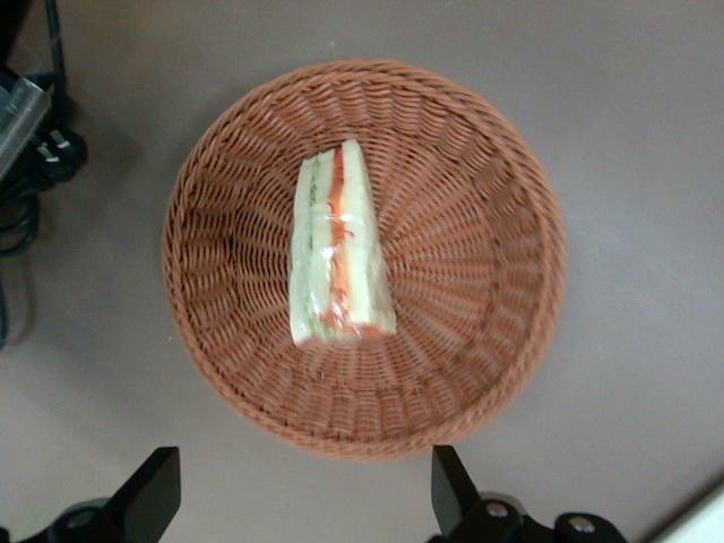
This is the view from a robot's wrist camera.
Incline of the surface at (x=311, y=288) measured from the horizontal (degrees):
41
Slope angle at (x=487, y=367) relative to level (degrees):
54
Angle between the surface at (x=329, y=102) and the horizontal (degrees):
55
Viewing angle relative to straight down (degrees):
13
